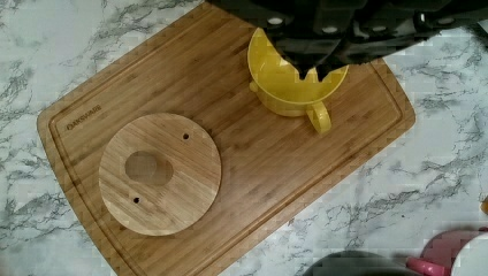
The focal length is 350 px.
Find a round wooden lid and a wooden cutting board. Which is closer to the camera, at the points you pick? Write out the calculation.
Round wooden lid: at (160, 170), depth ≈ 36.2 cm
Wooden cutting board: at (182, 76), depth ≈ 46.4 cm
Depths: 36.2 < 46.4
Closer to the camera: round wooden lid
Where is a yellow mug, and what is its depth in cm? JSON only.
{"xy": [302, 92], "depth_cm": 45.0}
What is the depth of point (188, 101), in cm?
45.5
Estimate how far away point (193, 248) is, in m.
0.419
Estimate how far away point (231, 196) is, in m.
0.430
